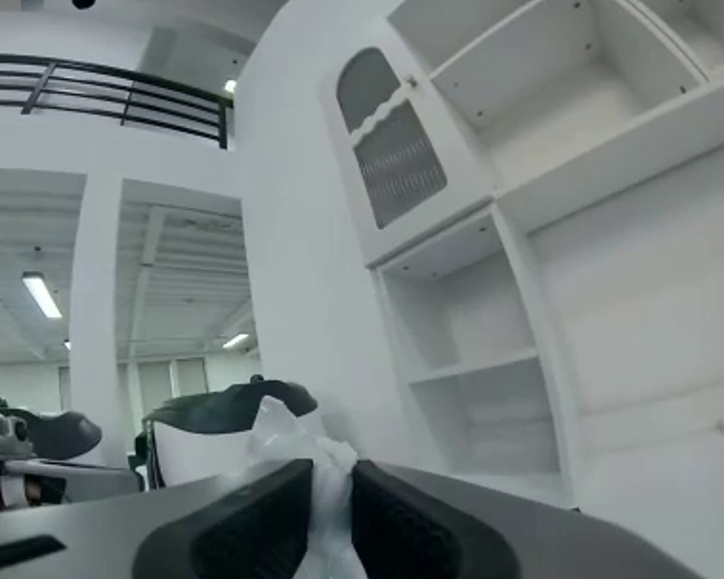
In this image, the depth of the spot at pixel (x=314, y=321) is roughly 121.2 centimeters.
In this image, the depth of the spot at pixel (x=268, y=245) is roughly 156.7 centimeters.
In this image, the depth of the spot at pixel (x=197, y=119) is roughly 210.8 centimeters.
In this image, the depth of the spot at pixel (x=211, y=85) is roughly 360.0 centimeters.
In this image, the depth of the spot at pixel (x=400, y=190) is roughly 59.0 centimeters.
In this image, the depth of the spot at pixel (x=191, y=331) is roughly 499.4 centimeters.
